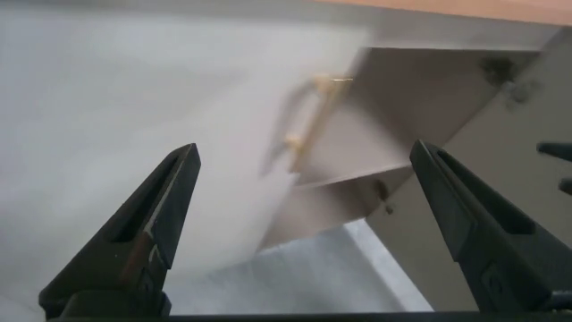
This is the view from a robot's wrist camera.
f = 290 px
Q1. Straight-line distance, the surface at (460, 144) to the surface at (332, 129)?
[a] 42.5 centimetres
[b] 25.4 centimetres
A1. [b] 25.4 centimetres

Q2. Please determine how far apart the surface at (384, 113) and the surface at (536, 163) are.
[a] 15.4 centimetres
[b] 32.8 centimetres
A2. [b] 32.8 centimetres

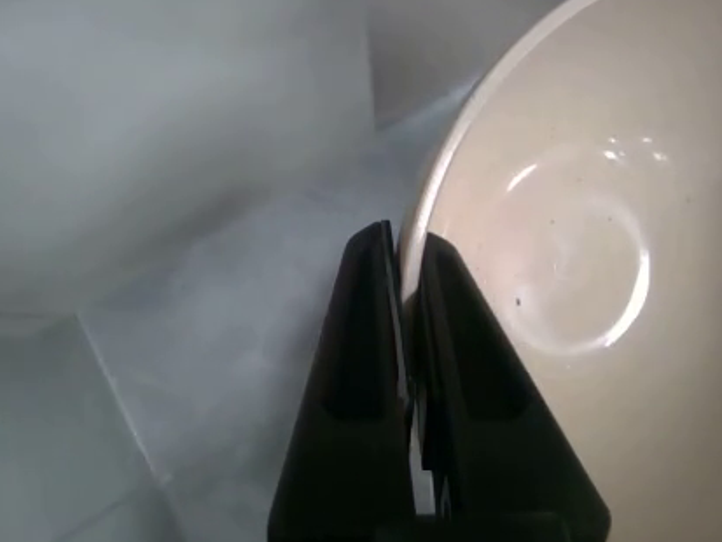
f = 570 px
Q3. Straight-line distance, the surface at (65, 112) to the surface at (268, 441)?
[a] 35.4 centimetres
[b] 50.3 centimetres
A3. [b] 50.3 centimetres

Q4. Please determine how far apart the surface at (327, 95) and the surface at (83, 312) are.
[a] 131.8 centimetres
[b] 76.4 centimetres
[c] 25.7 centimetres
[d] 44.3 centimetres
A4. [d] 44.3 centimetres

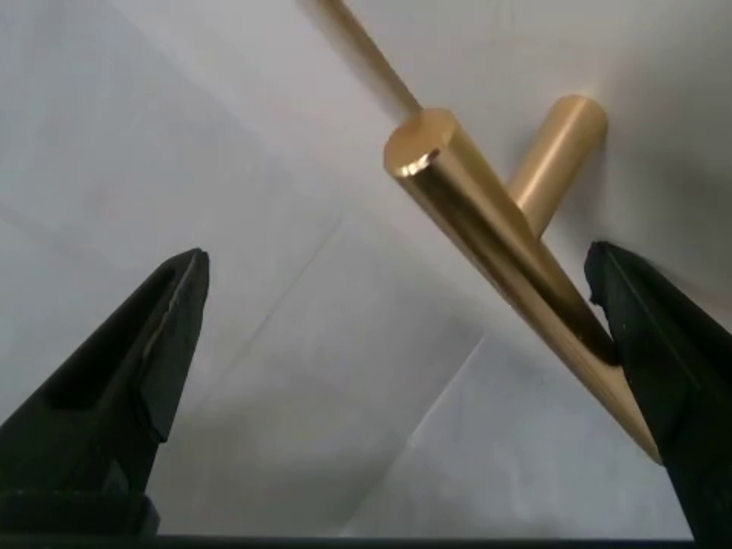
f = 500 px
Q5. Straight-line distance, the surface at (206, 238) to the surface at (292, 206)?
[a] 6.2 centimetres
[b] 10.4 centimetres
A5. [b] 10.4 centimetres

Q6. Please determine how far apart the surface at (295, 444) and the surface at (134, 249) are.
[a] 59.4 centimetres
[b] 38.3 centimetres
A6. [b] 38.3 centimetres

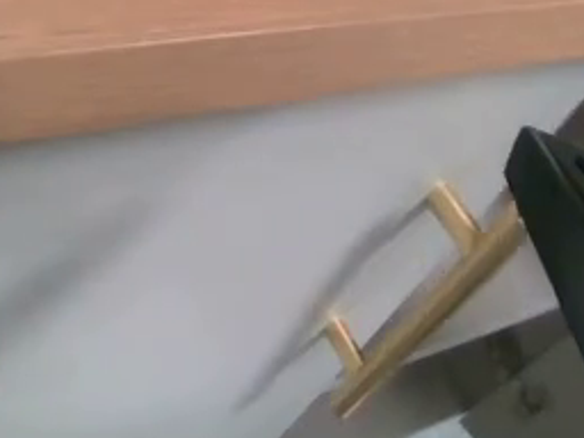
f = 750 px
Q7. Straight-line distance, the surface at (190, 327) to the surface at (17, 131)?
[a] 6.2 centimetres
[b] 9.6 centimetres
[c] 14.8 centimetres
[d] 22.7 centimetres
A7. [c] 14.8 centimetres

Q8. Please determine how far apart the surface at (169, 420) and the surface at (37, 158) are.
[a] 22.0 centimetres
[b] 13.9 centimetres
[c] 34.7 centimetres
A8. [a] 22.0 centimetres

